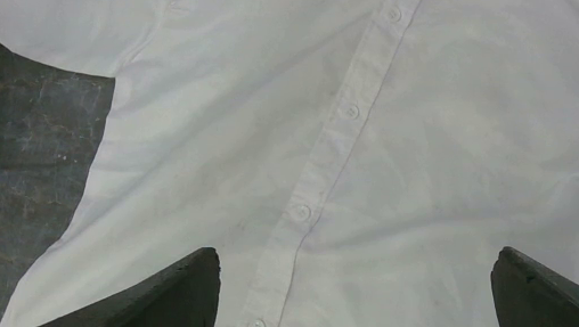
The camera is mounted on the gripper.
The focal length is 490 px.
[request] Range to the spot at pixel [328, 310] (inches)?
[reply] 12.9 inches
[request] Find the distance between the spot at pixel [489, 223] and the camera. Use inches.
[reply] 12.0 inches
[request] If you measured straight from the spot at pixel [332, 300] to the spot at pixel [89, 31] with a ruler, what would you get (inches)?
[reply] 13.6 inches
[request] How far away does the spot at pixel [89, 31] sit from the point where this was shot (inches)?
[reply] 19.6 inches
[request] depth of the spot at pixel [520, 218]
Use inches.
[reply] 11.9 inches
[request] What's the range from the camera to the spot at pixel [332, 300] (inches)?
[reply] 13.0 inches
[request] Is the spot at pixel [471, 146] less than 6 inches away from where the picture was taken?
[reply] no
[request] Checking: how far is the spot at pixel [438, 315] from my camera right now (inches)?
[reply] 11.8 inches
